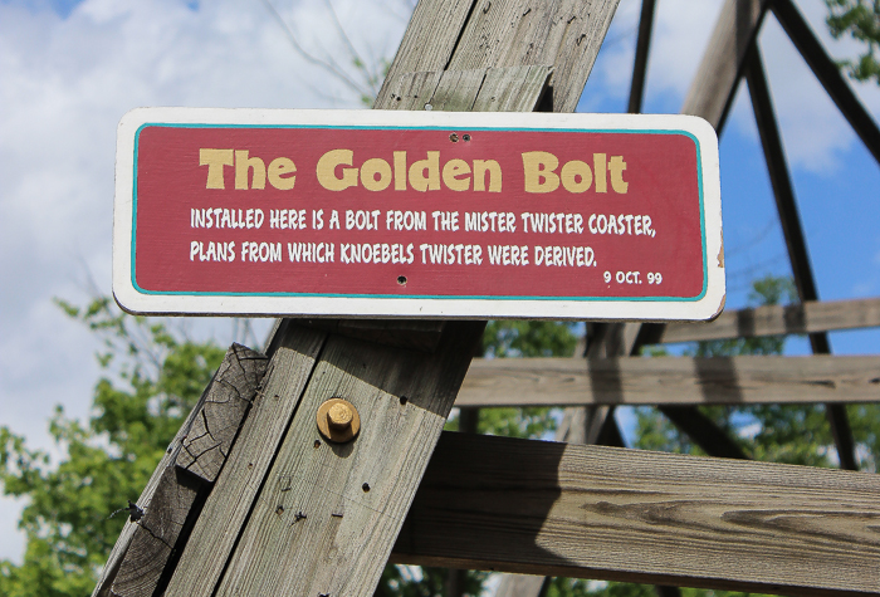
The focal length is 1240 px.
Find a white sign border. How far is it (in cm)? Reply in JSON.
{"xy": [415, 304], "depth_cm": 117.5}
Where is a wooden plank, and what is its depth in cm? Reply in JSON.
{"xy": [795, 239], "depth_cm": 301.7}
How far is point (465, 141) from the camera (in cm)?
122.0
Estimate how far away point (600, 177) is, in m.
1.218
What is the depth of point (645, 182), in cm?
121.8
